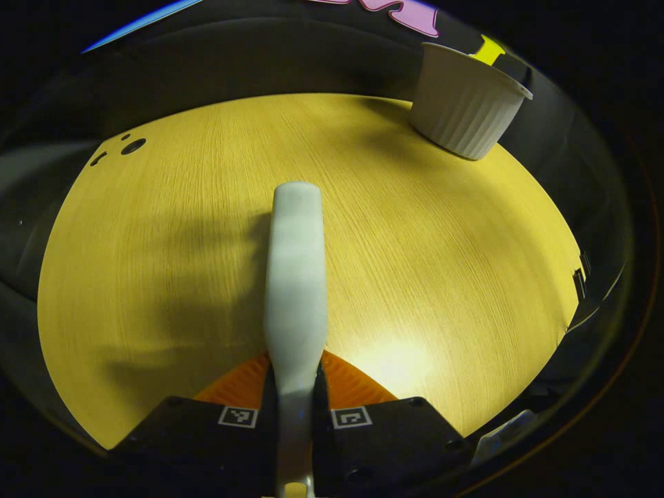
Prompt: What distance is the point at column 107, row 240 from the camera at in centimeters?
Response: 14.1 cm.

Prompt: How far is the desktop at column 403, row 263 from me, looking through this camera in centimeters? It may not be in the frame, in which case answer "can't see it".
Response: 18.6 cm.

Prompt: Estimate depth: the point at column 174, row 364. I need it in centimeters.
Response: 11.0 cm.

